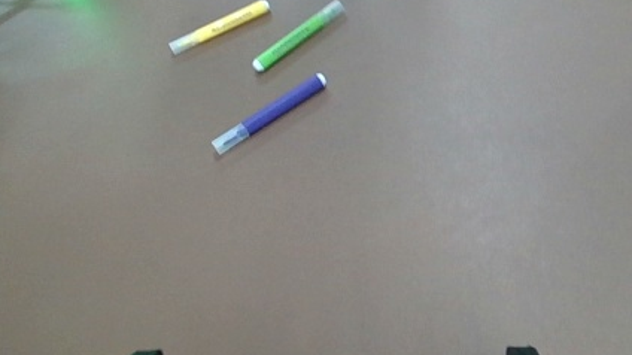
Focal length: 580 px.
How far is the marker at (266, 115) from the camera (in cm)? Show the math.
Real span ≈ 13.0 cm
Edge pixels: (216, 148), (325, 78)
Span in the image = √((325 − 216)² + (148 − 78)²) = 130 px
Depth = focal length × real span ÷ span in the image = 580 × 13.0 ÷ 130 = 58.0 cm
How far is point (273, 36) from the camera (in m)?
0.689
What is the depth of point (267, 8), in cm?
72.3
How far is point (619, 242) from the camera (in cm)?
41.0
